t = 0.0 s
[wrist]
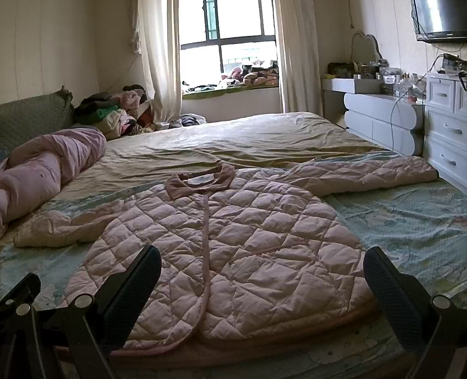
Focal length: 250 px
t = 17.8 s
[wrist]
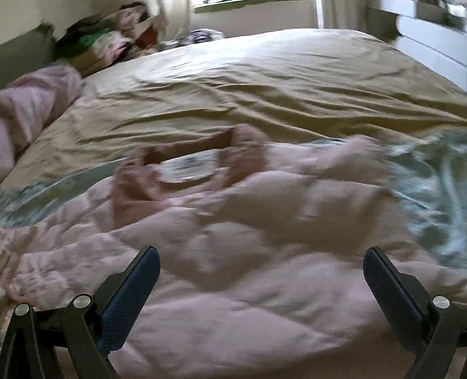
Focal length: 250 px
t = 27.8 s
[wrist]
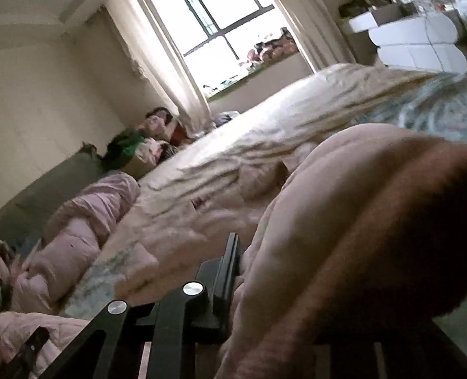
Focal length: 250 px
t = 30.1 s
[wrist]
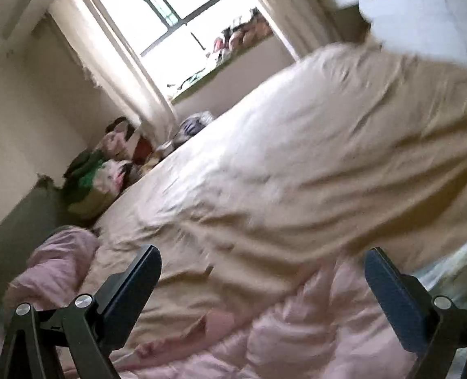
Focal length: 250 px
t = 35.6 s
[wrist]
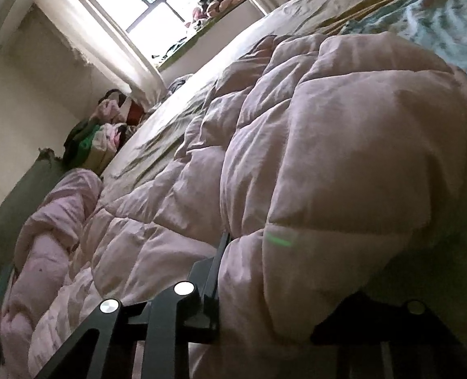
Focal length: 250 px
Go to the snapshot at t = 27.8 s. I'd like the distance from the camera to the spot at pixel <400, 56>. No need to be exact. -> around 1374 mm
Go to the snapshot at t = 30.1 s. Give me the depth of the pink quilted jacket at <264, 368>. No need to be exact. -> around 226 mm
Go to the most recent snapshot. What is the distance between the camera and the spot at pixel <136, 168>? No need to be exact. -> around 872 mm
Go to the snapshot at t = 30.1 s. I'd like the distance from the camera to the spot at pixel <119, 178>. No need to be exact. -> around 1729 mm
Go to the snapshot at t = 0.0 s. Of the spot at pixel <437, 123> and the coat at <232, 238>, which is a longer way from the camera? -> the spot at pixel <437, 123>
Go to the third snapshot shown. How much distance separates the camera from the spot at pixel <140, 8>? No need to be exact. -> around 2172 mm
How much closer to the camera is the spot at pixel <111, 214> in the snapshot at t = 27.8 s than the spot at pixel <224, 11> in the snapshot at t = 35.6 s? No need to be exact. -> 864 mm
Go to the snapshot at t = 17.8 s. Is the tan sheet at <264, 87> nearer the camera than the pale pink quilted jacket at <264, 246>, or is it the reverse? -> the pale pink quilted jacket
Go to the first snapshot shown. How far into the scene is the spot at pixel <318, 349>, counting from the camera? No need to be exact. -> around 260 mm
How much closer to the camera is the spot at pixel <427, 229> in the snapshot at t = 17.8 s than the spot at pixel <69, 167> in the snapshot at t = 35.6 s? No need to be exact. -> 1622 mm
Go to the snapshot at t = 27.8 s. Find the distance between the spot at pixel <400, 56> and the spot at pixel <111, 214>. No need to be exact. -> around 2217 mm
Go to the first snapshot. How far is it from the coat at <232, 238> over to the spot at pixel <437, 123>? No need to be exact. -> around 1450 mm
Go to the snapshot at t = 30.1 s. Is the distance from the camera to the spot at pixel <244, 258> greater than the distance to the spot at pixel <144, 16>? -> no
